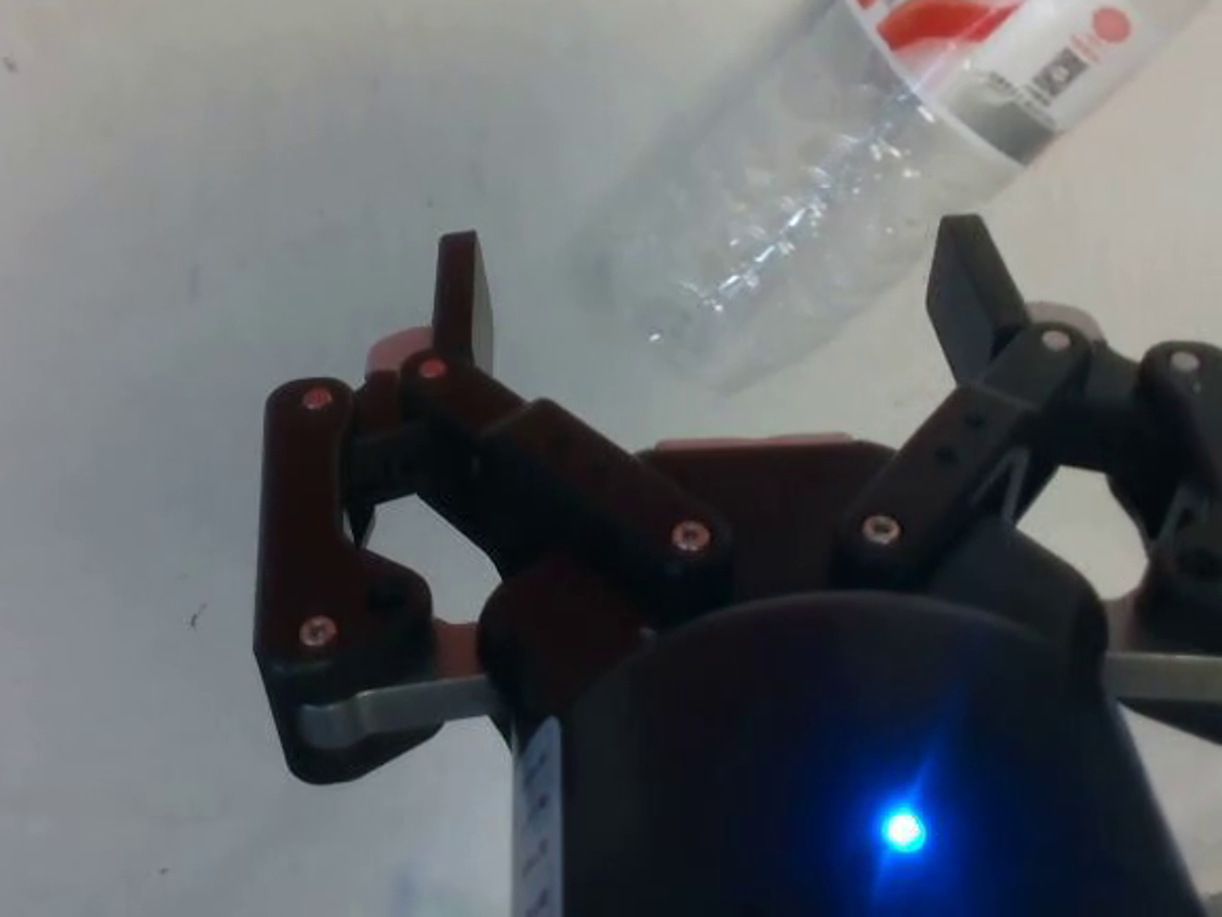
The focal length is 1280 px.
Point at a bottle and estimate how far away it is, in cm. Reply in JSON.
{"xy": [888, 138], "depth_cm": 33.4}
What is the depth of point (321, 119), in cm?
38.0
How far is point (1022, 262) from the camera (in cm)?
44.2
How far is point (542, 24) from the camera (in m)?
0.366
